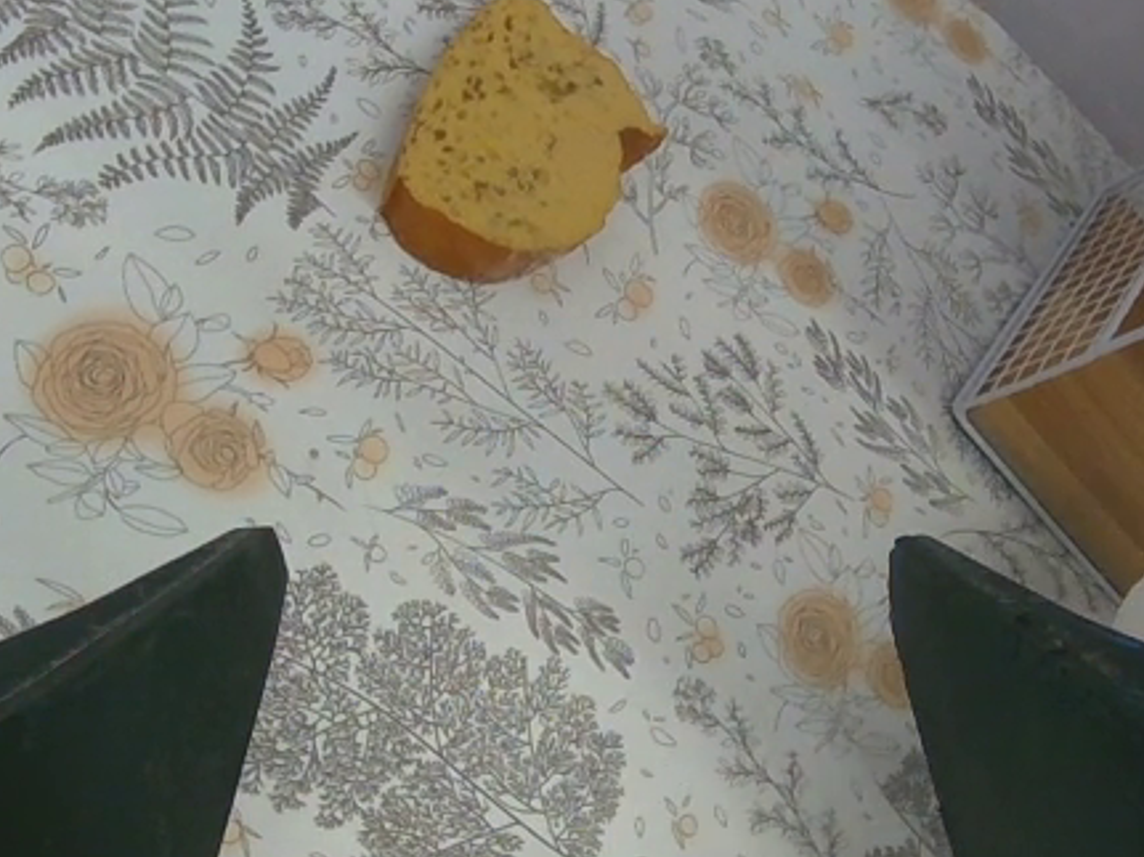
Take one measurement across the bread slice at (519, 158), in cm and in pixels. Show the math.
Actual size ≈ 8.1 cm
Endpoints: (426, 93), (605, 218)
Size in pixels = √((605 − 426)² + (218 − 93)²) = 218 px
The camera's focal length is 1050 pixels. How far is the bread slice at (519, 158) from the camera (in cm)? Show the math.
Distance = focal length × actual size / size in pixels = 1050 × 8.1 / 218 = 39.0 cm
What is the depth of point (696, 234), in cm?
44.9
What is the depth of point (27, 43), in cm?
35.3
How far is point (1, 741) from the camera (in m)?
0.08
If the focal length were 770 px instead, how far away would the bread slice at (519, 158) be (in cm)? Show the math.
Distance = focal length × actual size / size in pixels = 770 × 8.1 / 218 = 28.6 cm
